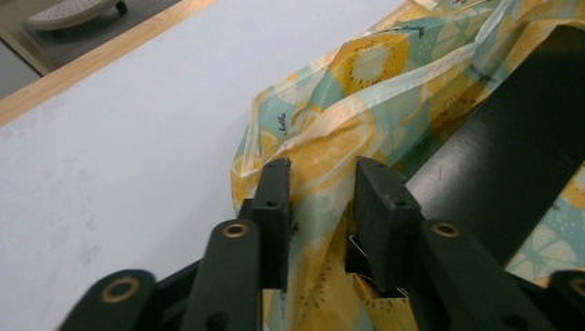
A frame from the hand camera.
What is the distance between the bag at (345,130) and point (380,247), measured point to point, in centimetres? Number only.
4.1
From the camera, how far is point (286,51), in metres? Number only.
0.276
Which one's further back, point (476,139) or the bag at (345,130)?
point (476,139)
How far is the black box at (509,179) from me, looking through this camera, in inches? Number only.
5.1
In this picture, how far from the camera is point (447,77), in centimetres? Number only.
14.0
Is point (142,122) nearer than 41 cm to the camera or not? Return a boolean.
true
